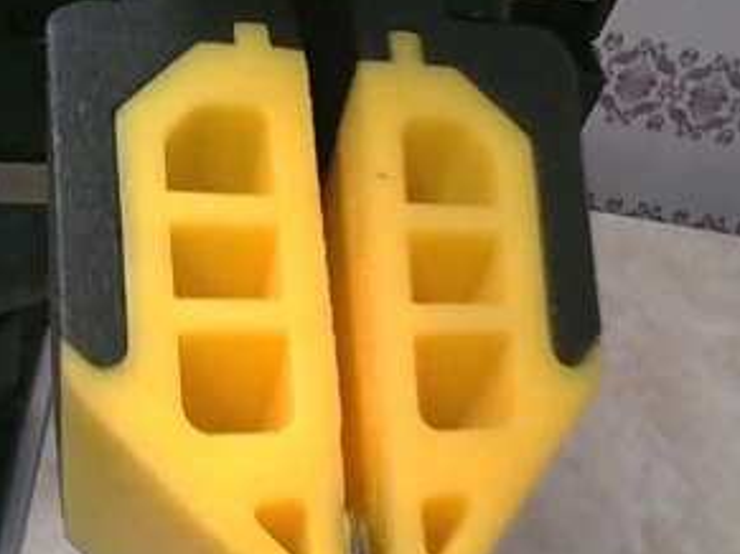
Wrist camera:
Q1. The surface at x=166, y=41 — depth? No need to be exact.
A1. ~10 cm

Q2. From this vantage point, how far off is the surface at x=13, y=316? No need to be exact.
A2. ~42 cm

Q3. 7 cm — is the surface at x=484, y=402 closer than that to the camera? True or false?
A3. false

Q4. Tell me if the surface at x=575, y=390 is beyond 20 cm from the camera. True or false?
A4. false

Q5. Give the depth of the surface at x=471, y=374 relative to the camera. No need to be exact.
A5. ~10 cm

